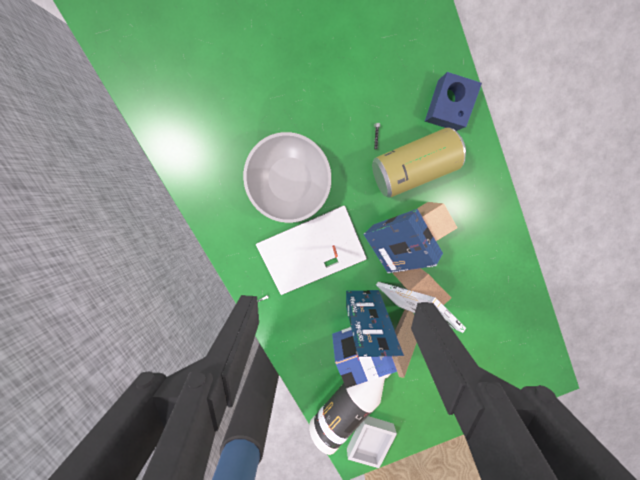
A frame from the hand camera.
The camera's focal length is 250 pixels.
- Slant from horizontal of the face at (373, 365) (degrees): 0
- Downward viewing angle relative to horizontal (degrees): 79
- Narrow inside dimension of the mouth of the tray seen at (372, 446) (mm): 56
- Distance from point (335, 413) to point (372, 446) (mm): 167
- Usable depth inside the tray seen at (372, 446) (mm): 15
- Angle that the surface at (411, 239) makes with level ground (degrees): 47
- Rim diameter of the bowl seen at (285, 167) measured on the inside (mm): 126
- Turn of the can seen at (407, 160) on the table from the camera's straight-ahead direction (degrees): 71
